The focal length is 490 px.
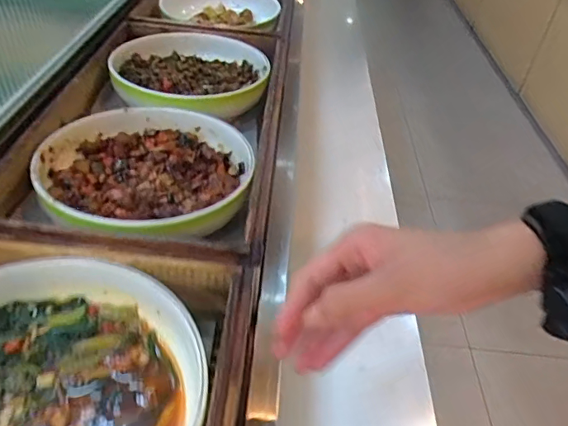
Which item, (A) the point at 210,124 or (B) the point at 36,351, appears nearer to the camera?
(B) the point at 36,351

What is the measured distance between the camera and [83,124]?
24.76 inches

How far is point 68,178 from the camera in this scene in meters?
0.574

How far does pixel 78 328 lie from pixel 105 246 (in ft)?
0.246

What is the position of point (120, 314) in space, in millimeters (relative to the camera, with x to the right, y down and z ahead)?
(-144, 90, 433)

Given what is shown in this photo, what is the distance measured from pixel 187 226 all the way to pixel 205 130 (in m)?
0.224

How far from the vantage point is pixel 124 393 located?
1.224 ft

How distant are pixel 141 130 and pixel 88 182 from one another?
0.116m

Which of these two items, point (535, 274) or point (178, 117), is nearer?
point (535, 274)

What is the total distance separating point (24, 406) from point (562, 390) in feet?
4.472

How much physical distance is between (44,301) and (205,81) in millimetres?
514

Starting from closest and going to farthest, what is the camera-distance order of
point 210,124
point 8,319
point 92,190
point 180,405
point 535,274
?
point 535,274 < point 180,405 < point 8,319 < point 92,190 < point 210,124

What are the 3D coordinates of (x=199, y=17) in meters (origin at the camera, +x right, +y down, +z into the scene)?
(-0.184, -0.425, 1.064)

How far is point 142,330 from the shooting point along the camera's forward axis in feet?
1.398

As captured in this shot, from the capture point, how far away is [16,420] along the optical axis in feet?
1.176

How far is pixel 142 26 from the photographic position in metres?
0.884

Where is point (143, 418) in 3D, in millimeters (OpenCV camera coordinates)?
(-105, 153, 364)

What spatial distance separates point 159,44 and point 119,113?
0.251m

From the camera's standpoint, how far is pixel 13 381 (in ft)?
1.246

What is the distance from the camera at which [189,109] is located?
0.676 meters

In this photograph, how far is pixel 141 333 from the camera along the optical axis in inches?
16.73

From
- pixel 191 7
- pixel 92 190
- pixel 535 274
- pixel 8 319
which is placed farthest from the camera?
pixel 191 7

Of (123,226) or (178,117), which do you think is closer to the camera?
(123,226)
